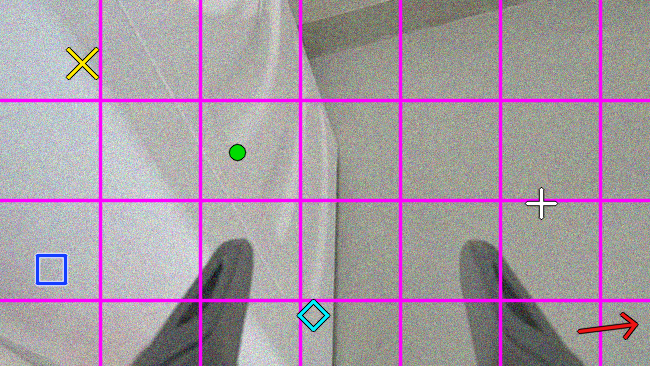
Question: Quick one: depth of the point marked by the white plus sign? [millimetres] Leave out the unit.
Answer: 637

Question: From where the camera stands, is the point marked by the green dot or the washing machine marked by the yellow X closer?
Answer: washing machine marked by the yellow X

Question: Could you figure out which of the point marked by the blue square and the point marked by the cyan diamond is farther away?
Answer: point marked by the cyan diamond

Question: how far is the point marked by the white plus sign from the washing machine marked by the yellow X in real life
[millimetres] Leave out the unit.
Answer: 547

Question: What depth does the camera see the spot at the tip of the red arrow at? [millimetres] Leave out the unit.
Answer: 487

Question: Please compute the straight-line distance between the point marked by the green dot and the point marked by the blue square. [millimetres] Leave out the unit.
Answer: 148

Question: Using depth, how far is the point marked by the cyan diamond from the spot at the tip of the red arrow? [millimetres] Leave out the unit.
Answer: 309

